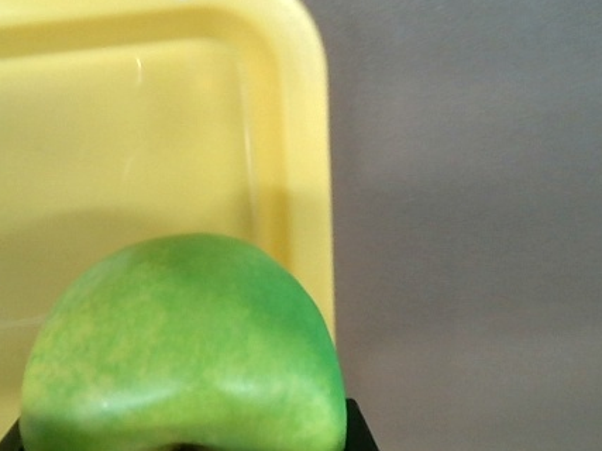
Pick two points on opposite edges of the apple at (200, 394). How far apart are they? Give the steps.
Physical size ≈ 7.1 cm
Opposite edges: (23, 394), (343, 394)
Size in pixels = 343 - 23 = 320 px
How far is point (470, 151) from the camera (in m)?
0.203
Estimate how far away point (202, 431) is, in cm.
10.9
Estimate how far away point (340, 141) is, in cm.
19.9
